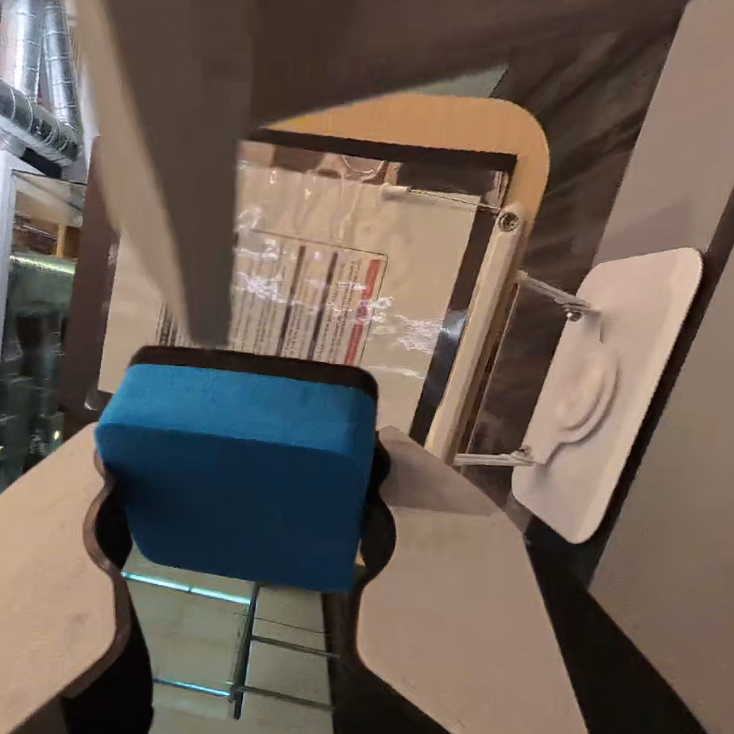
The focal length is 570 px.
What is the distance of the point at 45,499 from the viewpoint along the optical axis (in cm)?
8.8

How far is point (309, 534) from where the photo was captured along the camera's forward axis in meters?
0.11

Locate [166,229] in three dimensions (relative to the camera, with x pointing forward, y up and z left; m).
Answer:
(0.062, 0.014, 0.022)

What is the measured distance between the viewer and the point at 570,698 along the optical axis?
0.226 feet

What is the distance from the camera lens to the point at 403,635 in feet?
0.24

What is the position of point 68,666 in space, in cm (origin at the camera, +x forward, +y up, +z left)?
(5.9, -3.7, 3.7)

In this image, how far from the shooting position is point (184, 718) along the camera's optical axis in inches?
118.31

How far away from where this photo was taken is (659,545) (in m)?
0.39

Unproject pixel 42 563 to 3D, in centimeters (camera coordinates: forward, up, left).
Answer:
(7.4, -2.9, 4.9)

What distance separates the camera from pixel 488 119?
436mm

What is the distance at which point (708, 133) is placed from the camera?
0.50m

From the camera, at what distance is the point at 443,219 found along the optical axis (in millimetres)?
438
